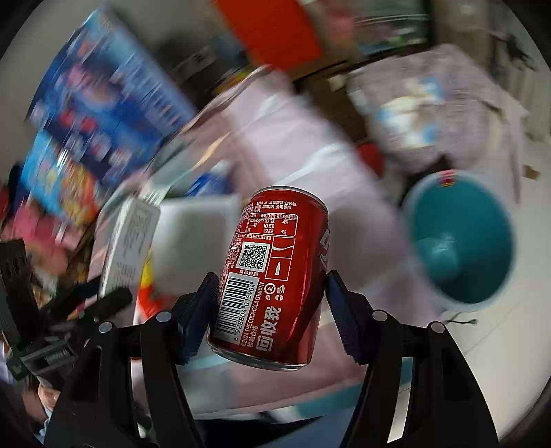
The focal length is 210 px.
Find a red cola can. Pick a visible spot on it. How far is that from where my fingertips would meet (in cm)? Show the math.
Where the fingertips would meet: pixel (274, 280), depth ≈ 12.9 cm
Red cola can: pixel (272, 279), depth ≈ 9.3 cm
Forward = object depth - fingertip depth = 9.3 - 12.9 = -3.6 cm
Right of the fingertips ≈ -0.1 cm
Down from the fingertips ≈ -1.1 cm
Distance = sqrt(forward^2 + right^2 + down^2) = sqrt((-3.6)^2 + (-0.1)^2 + (-1.1)^2) = 3.8 cm
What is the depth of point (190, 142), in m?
0.530
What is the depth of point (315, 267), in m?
0.102
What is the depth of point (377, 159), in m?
0.708
